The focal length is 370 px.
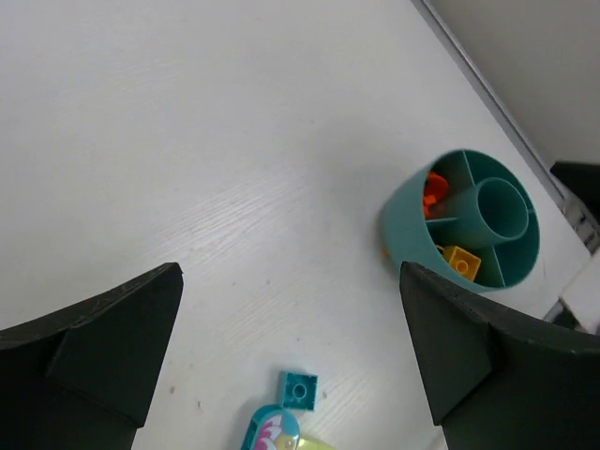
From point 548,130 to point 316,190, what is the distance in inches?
16.82

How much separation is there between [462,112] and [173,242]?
0.451 m

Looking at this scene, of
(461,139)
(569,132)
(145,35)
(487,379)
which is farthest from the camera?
(569,132)

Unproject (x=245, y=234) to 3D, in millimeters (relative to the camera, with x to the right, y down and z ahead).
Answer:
(-60, 5, 381)

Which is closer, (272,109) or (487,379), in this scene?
(487,379)

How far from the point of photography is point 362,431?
0.362m

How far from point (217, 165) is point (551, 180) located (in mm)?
532

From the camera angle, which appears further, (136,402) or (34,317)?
(34,317)

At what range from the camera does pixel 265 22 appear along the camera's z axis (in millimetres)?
471

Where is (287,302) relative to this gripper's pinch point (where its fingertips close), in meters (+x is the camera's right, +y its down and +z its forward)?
(-0.010, 0.057, 0.226)

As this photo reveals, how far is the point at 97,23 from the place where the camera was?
0.395 metres

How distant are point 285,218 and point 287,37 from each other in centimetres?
25.1

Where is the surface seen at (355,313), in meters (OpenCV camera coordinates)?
(0.057, 0.090, 0.396)

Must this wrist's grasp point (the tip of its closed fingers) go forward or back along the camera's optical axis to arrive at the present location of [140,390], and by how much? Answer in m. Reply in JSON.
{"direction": "back", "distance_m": 0.036}

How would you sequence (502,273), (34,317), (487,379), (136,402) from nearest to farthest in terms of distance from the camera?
(487,379) → (136,402) → (34,317) → (502,273)

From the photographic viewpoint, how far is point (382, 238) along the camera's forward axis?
1.423 feet

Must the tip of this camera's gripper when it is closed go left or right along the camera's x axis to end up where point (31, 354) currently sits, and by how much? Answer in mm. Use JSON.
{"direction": "left", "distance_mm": 46}

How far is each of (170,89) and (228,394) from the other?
321mm

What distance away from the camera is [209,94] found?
41.5 cm

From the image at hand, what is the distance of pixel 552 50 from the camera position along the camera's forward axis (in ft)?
1.740

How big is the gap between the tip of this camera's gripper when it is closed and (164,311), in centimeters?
4.9

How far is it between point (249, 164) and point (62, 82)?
0.663ft

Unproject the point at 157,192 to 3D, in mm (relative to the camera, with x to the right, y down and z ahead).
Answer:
(-145, -37, 364)

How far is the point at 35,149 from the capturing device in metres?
0.339

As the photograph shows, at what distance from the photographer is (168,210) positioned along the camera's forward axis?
0.363 metres

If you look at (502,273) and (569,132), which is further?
(569,132)

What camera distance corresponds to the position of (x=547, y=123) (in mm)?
579
